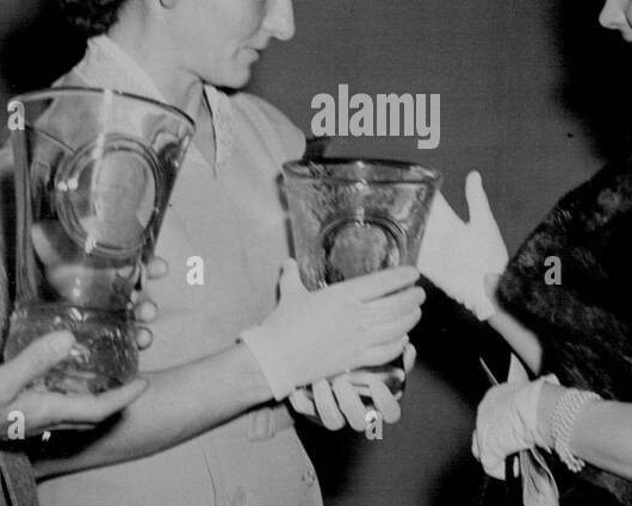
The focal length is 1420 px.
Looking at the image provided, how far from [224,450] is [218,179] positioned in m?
0.31

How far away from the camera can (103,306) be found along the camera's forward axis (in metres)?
1.41

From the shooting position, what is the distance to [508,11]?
1860mm

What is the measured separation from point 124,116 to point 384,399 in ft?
1.59

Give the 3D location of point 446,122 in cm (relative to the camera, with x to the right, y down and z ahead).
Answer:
(17, -17, 185)

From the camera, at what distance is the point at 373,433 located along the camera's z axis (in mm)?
1752

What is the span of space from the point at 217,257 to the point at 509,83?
49cm

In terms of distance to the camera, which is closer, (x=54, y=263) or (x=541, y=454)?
(x=54, y=263)

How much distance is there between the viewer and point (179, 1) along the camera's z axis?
1629 millimetres

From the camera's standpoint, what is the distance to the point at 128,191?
1395 millimetres

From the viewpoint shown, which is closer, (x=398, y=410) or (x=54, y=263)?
(x=54, y=263)

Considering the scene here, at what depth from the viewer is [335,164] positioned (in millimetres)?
1551

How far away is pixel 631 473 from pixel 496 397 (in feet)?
0.64

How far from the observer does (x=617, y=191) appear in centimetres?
159

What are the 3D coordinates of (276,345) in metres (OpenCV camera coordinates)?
(-0.04, 0.10, 1.58)

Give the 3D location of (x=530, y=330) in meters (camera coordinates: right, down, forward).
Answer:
(0.25, 0.09, 1.68)

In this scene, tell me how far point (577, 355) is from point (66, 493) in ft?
1.96

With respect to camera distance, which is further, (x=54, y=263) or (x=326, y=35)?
(x=326, y=35)

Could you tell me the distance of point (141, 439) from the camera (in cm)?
159

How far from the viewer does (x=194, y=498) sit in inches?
63.4

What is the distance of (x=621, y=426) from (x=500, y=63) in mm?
541
